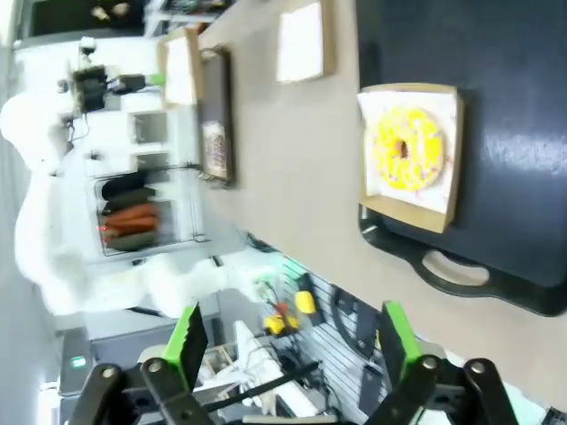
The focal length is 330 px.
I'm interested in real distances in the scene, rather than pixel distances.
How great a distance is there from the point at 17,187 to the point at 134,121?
1795 millimetres

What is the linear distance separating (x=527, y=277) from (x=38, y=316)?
4.634 metres

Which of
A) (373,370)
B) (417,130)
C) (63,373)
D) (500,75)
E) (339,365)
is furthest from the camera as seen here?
(63,373)

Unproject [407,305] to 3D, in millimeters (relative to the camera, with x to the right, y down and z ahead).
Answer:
(168, 125, 406)

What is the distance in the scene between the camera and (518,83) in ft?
0.753

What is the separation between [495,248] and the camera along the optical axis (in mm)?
282

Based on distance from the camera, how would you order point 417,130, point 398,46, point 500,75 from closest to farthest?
point 500,75 → point 417,130 → point 398,46

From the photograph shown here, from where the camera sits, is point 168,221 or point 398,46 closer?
point 398,46

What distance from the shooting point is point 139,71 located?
3657mm

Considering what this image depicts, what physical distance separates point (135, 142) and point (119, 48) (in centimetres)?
130.3

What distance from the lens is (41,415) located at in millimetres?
2183

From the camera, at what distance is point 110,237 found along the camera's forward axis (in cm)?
370.9

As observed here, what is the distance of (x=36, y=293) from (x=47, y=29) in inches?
137.05

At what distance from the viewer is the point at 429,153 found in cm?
30.3

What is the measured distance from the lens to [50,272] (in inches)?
25.62

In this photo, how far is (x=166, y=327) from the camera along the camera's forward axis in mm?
4284

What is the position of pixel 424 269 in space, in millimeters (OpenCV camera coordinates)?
(157, 63, 339)

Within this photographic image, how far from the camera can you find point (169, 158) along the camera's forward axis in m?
4.088

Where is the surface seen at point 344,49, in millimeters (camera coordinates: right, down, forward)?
(89, -237, 430)

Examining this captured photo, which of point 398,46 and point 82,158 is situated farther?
point 82,158

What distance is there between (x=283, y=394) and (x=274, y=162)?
0.735m

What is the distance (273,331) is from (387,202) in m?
0.719

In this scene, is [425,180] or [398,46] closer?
[425,180]
